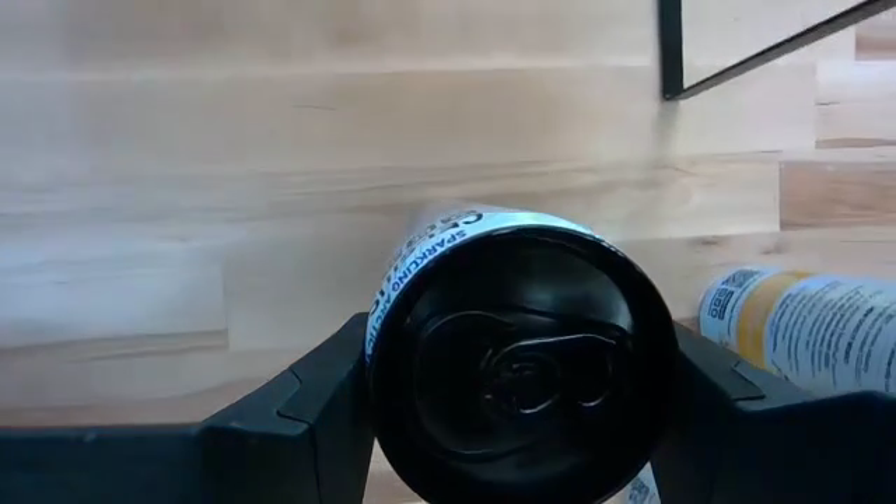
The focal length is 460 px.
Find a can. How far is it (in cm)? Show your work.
Location: (521, 349)
Endpoints: (364, 353), (676, 353)
Apparent span = 676 - 364 = 312 px
Physical span: about 5.3 cm
Depth = focal length * physical span / apparent span = 460 * 5.3 / 312 = 7.8 cm
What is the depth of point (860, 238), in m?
0.240
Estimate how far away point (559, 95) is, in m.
0.221
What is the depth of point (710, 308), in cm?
23.2
